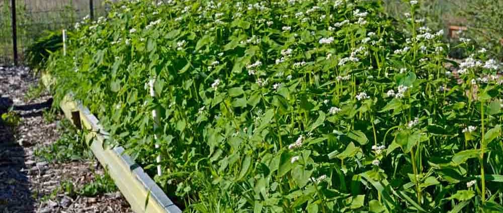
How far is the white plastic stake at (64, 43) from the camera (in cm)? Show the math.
Edge pixels: (64, 28), (65, 55)
True size ~ 24.4 cm
Size in the image = sqrt((65 - 64)**2 + (55 - 28)**2) = 27 px
Focal length ~ 650 px
Depth = focal length * true size / size in the image = 650 * 24.4 / 27 = 587.4 cm
